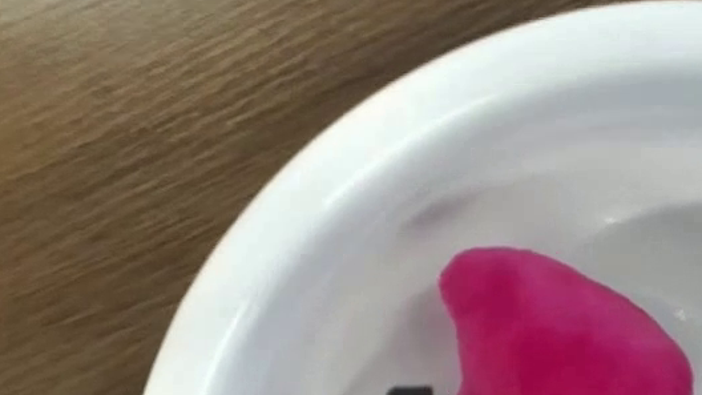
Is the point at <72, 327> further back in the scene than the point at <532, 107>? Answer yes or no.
yes
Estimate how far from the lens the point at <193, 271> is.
approx. 24.5 centimetres
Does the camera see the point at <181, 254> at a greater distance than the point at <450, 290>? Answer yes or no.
yes
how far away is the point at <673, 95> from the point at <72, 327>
approx. 15.3 centimetres
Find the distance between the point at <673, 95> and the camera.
approx. 17.3 centimetres
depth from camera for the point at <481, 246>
approx. 22.8 centimetres
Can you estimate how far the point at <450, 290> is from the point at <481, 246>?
approx. 2.3 centimetres
